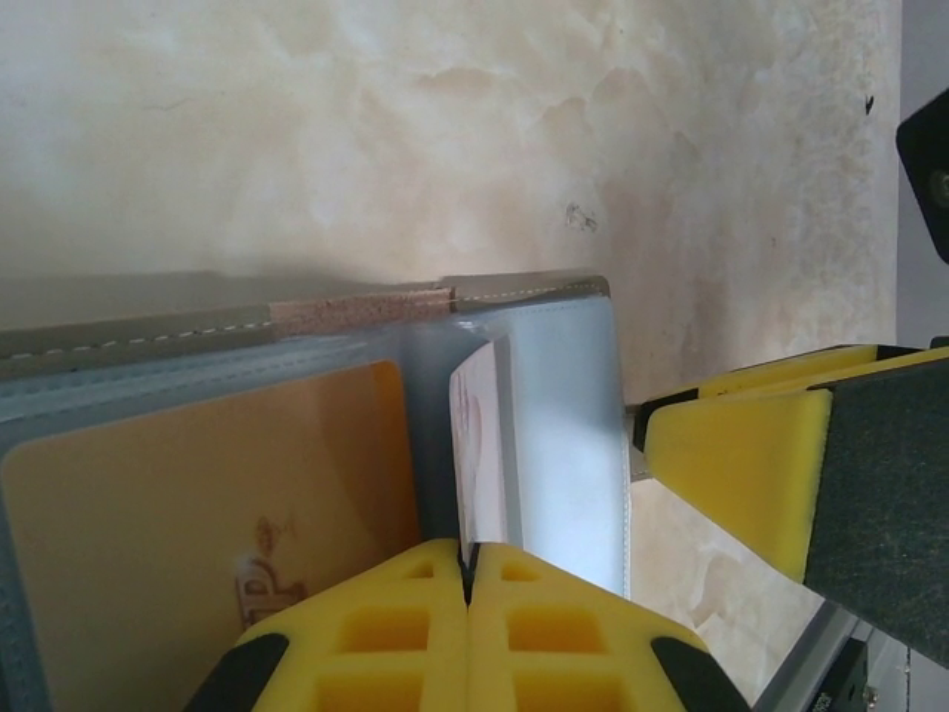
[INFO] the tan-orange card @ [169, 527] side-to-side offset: left 3.9 cm
